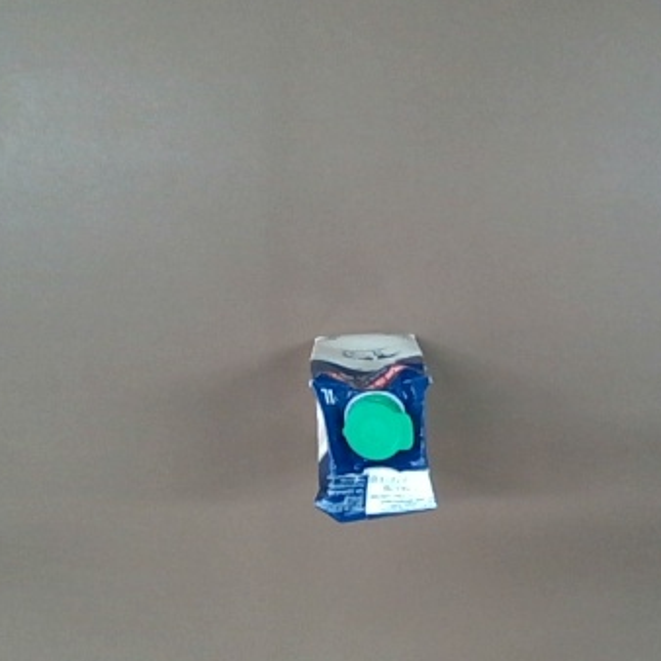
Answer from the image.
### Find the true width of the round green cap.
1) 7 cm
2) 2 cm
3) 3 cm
3

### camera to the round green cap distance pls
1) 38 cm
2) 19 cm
1

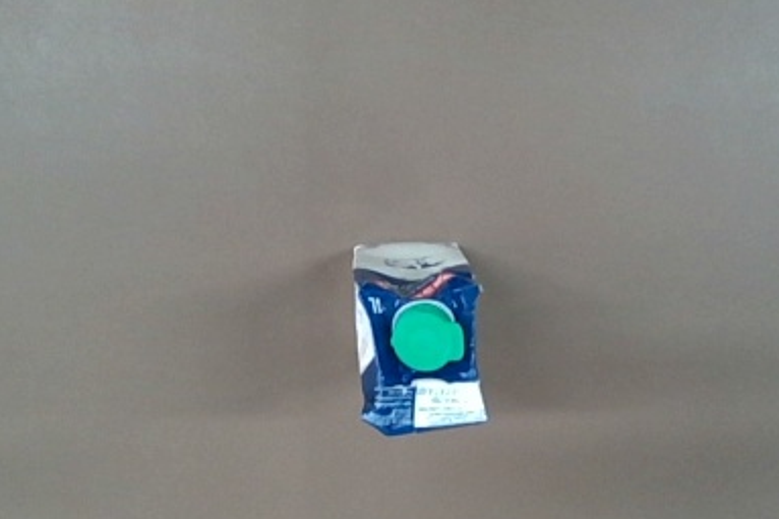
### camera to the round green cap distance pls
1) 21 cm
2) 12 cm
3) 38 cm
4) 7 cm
3

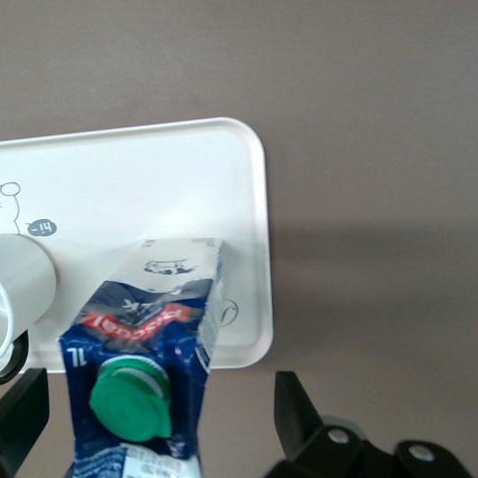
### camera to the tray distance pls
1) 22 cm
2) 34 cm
2

